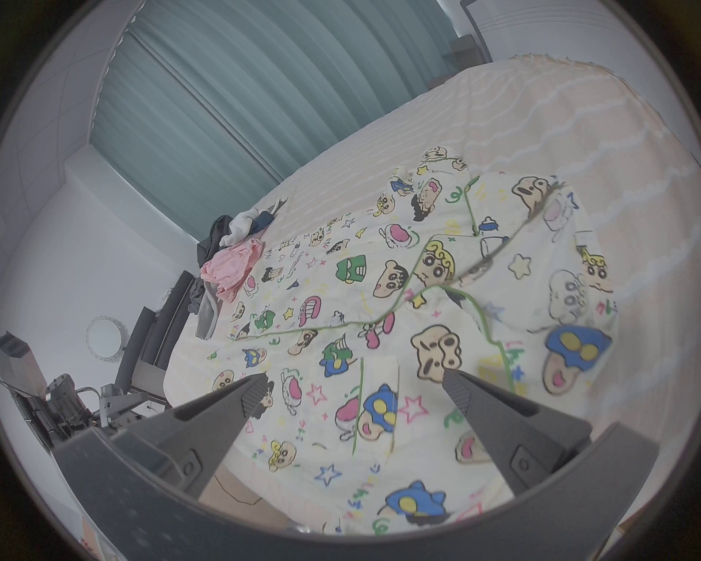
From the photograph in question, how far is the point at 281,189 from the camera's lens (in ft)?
3.44

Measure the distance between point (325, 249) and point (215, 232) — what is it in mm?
539

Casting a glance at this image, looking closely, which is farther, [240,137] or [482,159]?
[240,137]

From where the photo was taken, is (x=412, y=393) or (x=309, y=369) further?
(x=309, y=369)

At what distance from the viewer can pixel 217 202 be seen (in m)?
1.65

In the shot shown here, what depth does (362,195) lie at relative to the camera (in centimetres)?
38.4

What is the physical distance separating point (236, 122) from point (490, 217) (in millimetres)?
1797

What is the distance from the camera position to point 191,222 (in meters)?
1.84

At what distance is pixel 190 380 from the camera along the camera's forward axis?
424 mm

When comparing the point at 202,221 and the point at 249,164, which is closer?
the point at 249,164

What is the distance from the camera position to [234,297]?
0.52m

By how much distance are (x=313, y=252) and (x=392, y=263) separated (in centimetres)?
17.5

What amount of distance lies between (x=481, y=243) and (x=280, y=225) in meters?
0.60

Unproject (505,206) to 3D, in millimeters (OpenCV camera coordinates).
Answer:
(148, -70, 142)

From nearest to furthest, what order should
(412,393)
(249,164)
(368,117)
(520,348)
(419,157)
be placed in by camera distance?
(520,348) → (412,393) → (419,157) → (368,117) → (249,164)

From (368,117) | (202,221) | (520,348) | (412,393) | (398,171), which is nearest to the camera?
(520,348)

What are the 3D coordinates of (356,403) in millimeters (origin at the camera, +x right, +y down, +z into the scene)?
(5, 117, 162)

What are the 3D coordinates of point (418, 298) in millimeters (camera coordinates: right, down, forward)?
(59, 15, 158)

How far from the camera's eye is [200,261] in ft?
2.18

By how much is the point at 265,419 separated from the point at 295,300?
0.18 m

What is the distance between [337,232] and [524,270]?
0.29 meters

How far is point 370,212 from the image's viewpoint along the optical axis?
12.45 inches

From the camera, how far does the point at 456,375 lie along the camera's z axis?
0.08 meters
